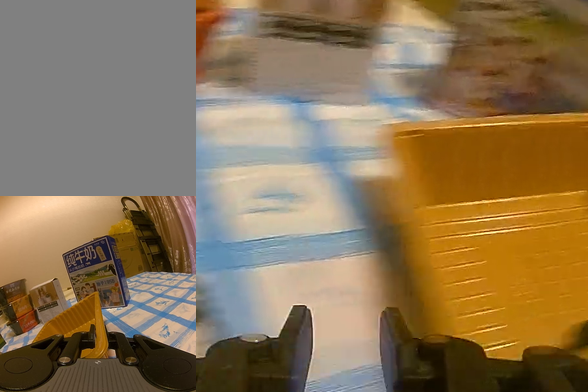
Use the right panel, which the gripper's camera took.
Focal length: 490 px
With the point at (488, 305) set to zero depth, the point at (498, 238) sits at 0.054 m.
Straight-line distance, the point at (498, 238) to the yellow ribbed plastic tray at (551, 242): 0.044 m.
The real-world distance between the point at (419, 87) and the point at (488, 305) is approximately 0.356 m.
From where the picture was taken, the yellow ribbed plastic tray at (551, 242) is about 0.365 m away.
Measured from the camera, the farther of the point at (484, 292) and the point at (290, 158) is the point at (290, 158).
